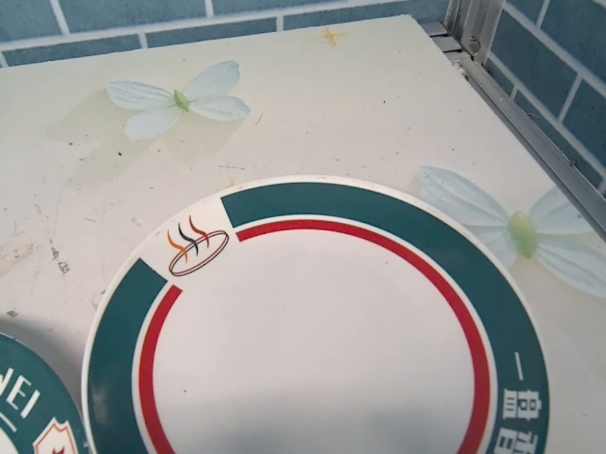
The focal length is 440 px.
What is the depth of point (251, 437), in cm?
17.3
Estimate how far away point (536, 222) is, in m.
0.236
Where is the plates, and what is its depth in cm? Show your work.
Location: (308, 412)
Edges: (88, 349), (546, 440)
Size in pixels = sqrt((546 - 88)**2 + (440 - 349)**2) = 467 px
Real size ~ 17.3 cm
Depth = focal length * real size / size in pixels = 440 * 17.3 / 467 = 16.3 cm
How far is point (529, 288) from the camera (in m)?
0.210
